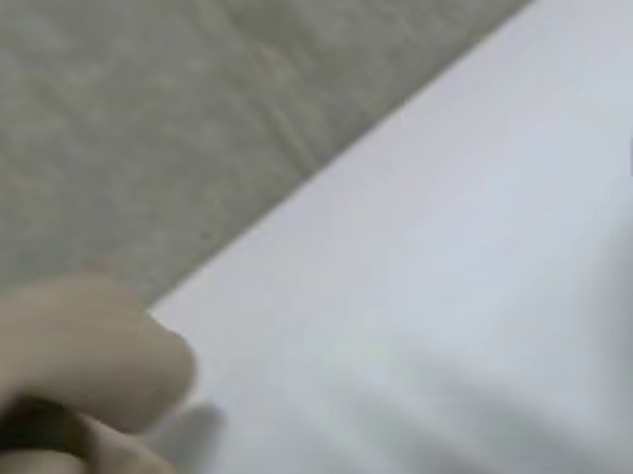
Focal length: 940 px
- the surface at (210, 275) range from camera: 61 cm
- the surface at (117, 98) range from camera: 60 cm
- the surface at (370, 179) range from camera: 57 cm
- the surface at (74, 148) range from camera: 59 cm
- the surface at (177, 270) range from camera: 63 cm
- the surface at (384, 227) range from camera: 49 cm
